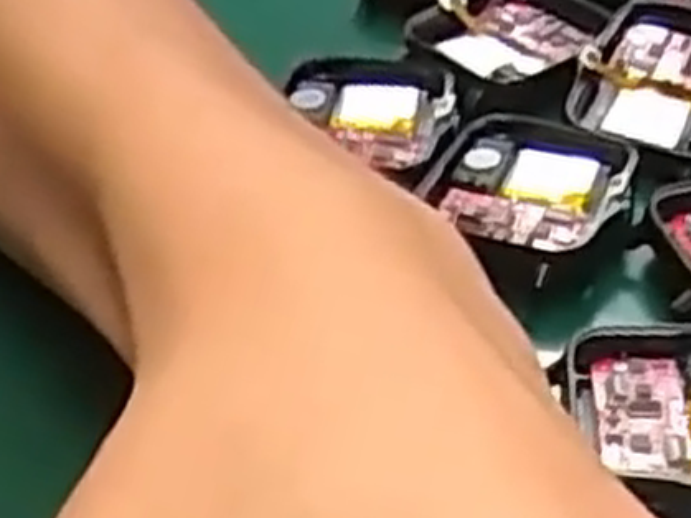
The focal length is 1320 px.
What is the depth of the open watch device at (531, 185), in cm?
25.8
